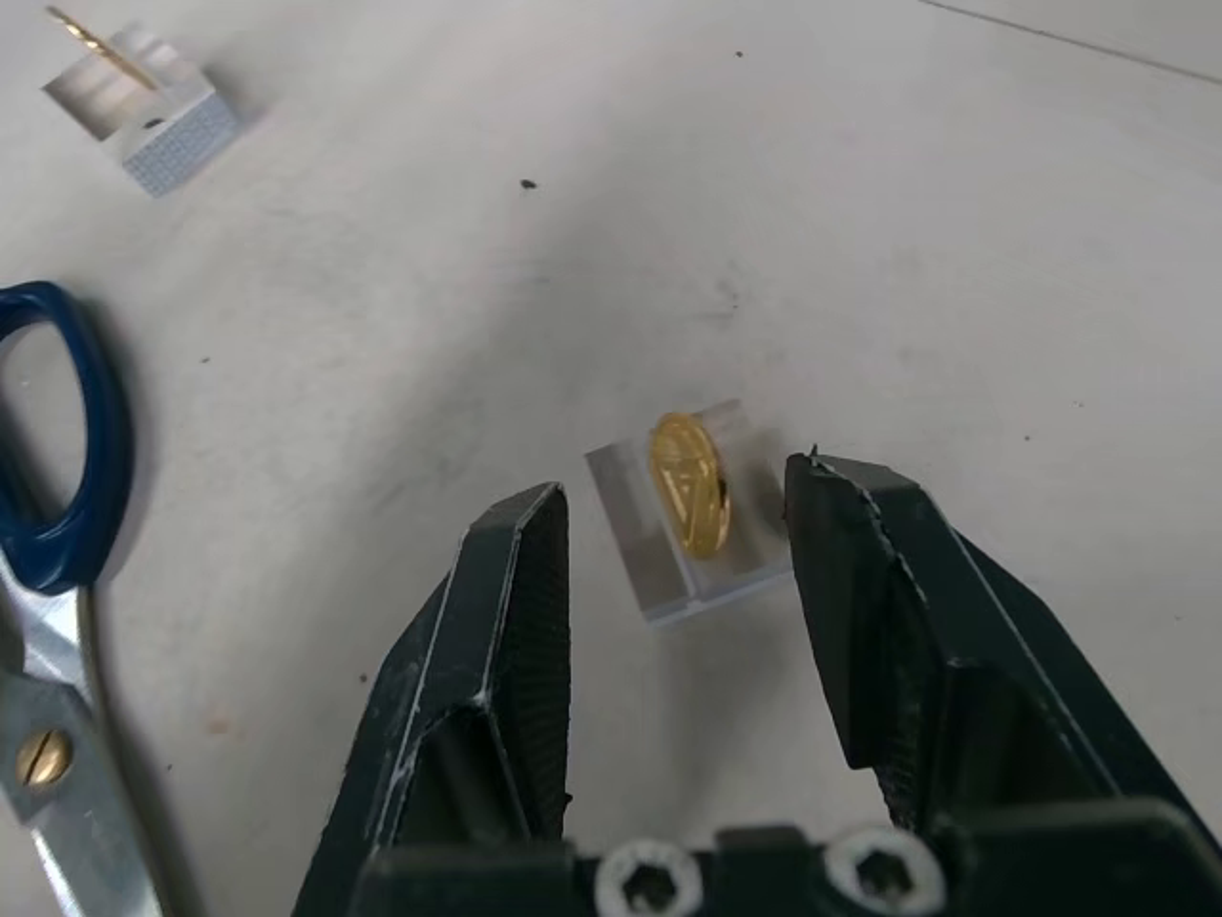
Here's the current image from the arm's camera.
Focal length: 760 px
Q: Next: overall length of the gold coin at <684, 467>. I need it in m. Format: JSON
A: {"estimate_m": 0.025}
